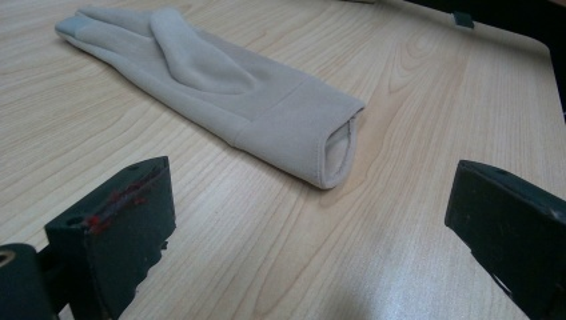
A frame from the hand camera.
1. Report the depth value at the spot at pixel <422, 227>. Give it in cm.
Estimated at 14.3 cm.
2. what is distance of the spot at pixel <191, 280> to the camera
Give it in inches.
The depth is 4.5 in.
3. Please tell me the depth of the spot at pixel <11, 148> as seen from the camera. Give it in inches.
It's 5.8 in away.
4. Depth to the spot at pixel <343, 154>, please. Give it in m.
Approximately 0.172 m.
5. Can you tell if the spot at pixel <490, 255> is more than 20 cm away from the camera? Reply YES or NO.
NO
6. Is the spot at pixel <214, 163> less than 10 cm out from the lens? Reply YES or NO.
NO
